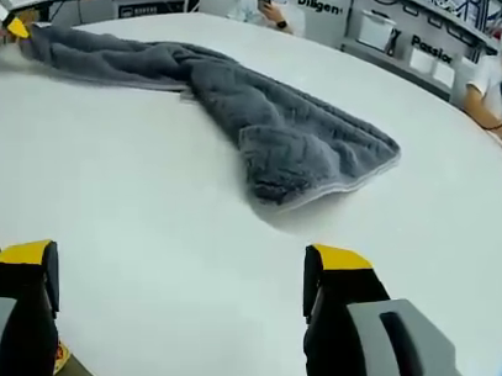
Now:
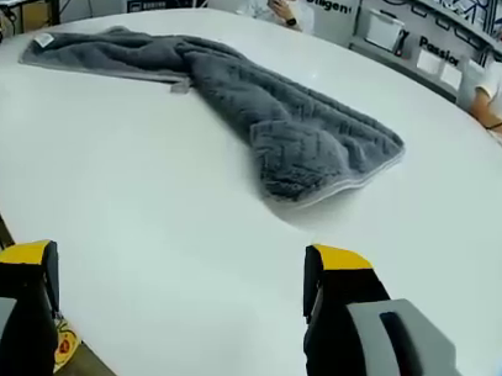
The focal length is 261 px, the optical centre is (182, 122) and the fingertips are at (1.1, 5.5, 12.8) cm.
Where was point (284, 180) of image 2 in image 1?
[270, 184]
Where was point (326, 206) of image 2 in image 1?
[309, 210]
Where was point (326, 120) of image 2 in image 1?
[320, 123]
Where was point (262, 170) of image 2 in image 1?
[248, 174]
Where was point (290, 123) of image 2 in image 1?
[279, 128]
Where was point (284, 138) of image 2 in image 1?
[271, 142]
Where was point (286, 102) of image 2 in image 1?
[281, 106]
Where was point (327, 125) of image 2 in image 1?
[321, 129]
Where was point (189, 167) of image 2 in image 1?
[178, 171]
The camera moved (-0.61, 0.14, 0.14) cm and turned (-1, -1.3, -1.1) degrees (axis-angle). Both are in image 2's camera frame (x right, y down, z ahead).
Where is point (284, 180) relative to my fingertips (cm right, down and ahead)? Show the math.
Same point in image 1: (270, 184)
Lens distortion: small
Corrected for the turn = (270, 184) rotated by (1, 1.3, 1.1) degrees = (275, 181)
Shift in x = 275 - 284 = -9 px, too small to triangulate
Depth ≈ 20.6 cm
Right of the camera ≈ 8.7 cm
Down from the camera ≈ 5.0 cm
From the fingertips = (right, down, depth) - fingertips = (8.7, 5.0, 20.6) - (1.1, 5.5, 12.8) = (7.6, -0.5, 7.8) cm
Is that point where the fingertips would close? no
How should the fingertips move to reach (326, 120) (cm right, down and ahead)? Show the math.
Same point in image 1: (320, 123)
Lens distortion: too large to triangulate
Depth ≈ 31.3 cm
Right of the camera ≈ 19.3 cm
Down from the camera ≈ -0.3 cm
From the fingertips = (right, down, depth) - fingertips = (19.3, -0.3, 31.3) - (1.1, 5.5, 12.8) = (18.2, -5.8, 18.5) cm
Is that point where the fingertips would close? no
